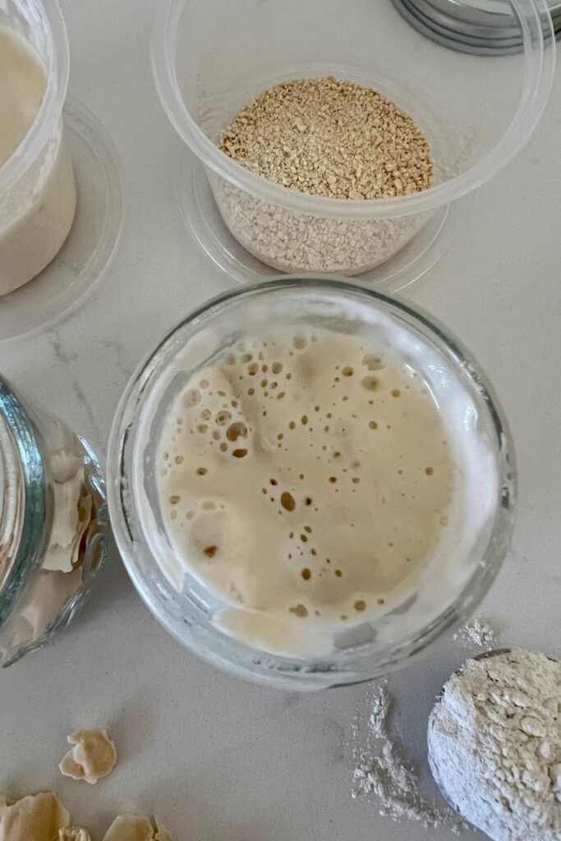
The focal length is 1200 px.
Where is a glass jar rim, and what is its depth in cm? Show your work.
Position in the image: (236, 650)
Edge pixels: (108, 461), (504, 545)
Size in pixels = sqrt((504 - 108)^2 + (545 - 461)^2) = 405 px
Actual size: about 10.6 cm
Depth = focal length * actual size / size in pixels = 1200 * 10.6 / 405 = 31.4 cm
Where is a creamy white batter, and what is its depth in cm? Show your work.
Position in the image: (305, 485)
Edge pixels: (275, 652), (336, 334)
Size in pixels = sqrt((336 - 275)^2 + (652 - 334)^2) = 324 px
Actual size: about 8.7 cm
Depth = focal length * actual size / size in pixels = 1200 * 8.7 / 324 = 32.2 cm
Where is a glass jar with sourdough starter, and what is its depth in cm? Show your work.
Position in the image: (303, 485)
Edge pixels: (218, 296), (387, 670)
Size in pixels = sqrt((387 - 218)^2 + (670 - 296)^2) = 410 px
Actual size: about 10.9 cm
Depth = focal length * actual size / size in pixels = 1200 * 10.9 / 410 = 31.9 cm
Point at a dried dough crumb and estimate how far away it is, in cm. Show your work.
Position in the image: (89, 756)
Edge pixels: (66, 776), (109, 737)
Size in pixels = sqrt((109 - 66)^2 + (776 - 737)^2) = 58 px
Actual size: about 1.8 cm
Depth = focal length * actual size / size in pixels = 1200 * 1.8 / 58 = 37.2 cm
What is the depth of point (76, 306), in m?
0.40
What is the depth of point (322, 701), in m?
0.38
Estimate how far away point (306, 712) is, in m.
0.37
